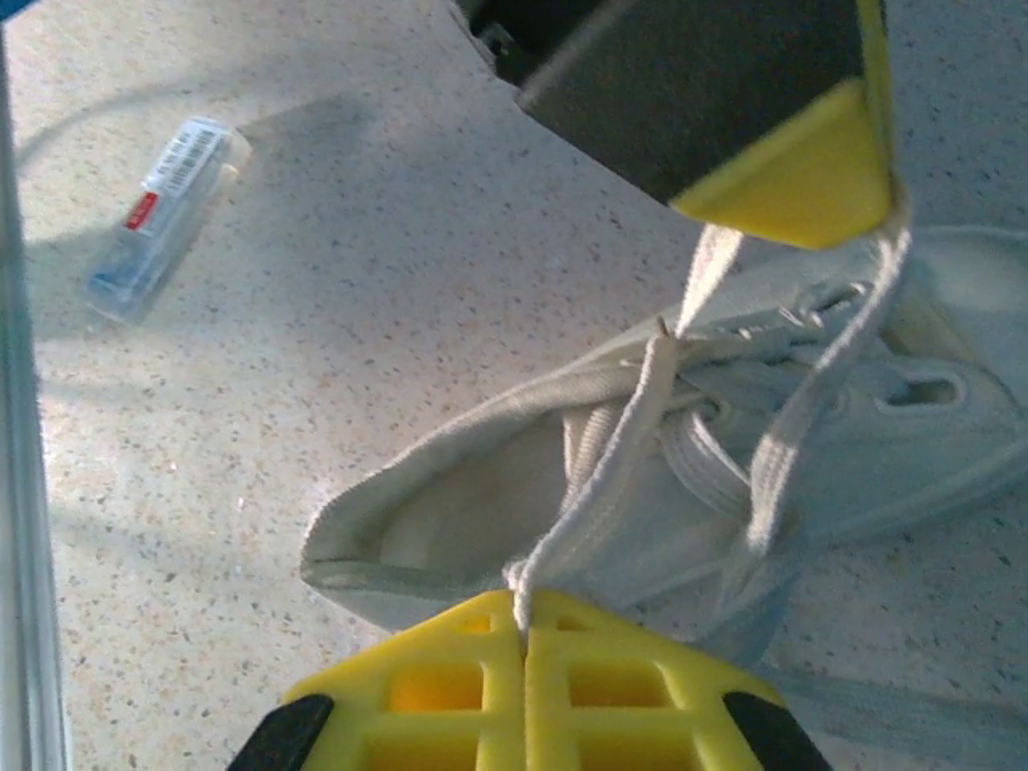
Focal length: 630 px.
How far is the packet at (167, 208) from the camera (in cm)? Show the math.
True size ≈ 12.4 cm
Endpoints: (101, 314), (221, 125)
Apparent size = √((221 − 101)² + (314 − 125)²) = 224 px
Depth = focal length × true size ÷ apparent size = 630 × 12.4 ÷ 224 = 34.9 cm
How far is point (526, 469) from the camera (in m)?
0.183
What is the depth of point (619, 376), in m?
0.163
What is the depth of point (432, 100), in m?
0.334
